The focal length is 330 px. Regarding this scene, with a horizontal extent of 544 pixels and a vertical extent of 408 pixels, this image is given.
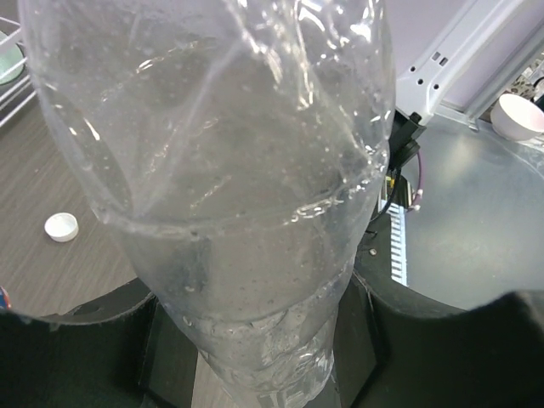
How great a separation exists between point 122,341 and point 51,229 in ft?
1.202

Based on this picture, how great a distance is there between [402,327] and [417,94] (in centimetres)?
38.4

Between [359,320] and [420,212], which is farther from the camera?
[420,212]

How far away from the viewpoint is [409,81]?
38.6 centimetres

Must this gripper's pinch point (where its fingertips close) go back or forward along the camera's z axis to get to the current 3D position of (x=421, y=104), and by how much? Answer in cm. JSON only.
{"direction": "forward", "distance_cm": 23.4}

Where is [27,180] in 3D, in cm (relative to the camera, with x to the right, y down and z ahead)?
(-29.7, -3.1, 40.0)

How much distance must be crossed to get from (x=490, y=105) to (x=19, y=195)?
2.860 ft

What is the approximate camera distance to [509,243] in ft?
1.778

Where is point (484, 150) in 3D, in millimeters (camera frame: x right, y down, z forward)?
(431, -112, 674)

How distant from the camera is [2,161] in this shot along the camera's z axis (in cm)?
40.7

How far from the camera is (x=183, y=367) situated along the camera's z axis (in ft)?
0.345

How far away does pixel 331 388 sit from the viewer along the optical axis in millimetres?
353

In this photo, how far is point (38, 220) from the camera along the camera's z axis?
1.235 ft

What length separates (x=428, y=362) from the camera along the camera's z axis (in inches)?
2.15

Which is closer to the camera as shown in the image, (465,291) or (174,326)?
(174,326)

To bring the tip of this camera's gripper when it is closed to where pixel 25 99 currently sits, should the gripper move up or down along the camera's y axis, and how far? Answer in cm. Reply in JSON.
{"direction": "up", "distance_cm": 16.7}

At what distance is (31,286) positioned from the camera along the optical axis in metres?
0.338

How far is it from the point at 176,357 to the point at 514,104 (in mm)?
880

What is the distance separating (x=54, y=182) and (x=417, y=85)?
17.74 inches

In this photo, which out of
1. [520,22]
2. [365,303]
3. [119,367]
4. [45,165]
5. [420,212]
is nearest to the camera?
[119,367]

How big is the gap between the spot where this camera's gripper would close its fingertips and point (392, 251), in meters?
0.370

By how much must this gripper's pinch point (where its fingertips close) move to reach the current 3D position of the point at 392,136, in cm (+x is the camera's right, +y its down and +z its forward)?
(14.8, -10.2, 25.4)

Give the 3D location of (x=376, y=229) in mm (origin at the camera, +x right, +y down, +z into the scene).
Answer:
(152, 35, 486)

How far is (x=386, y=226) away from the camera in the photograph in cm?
49.6

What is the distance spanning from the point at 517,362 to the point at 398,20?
2.266 ft

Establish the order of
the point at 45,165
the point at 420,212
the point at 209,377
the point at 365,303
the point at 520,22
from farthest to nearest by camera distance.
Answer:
the point at 520,22 > the point at 420,212 > the point at 45,165 > the point at 209,377 > the point at 365,303

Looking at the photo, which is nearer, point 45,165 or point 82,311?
point 82,311
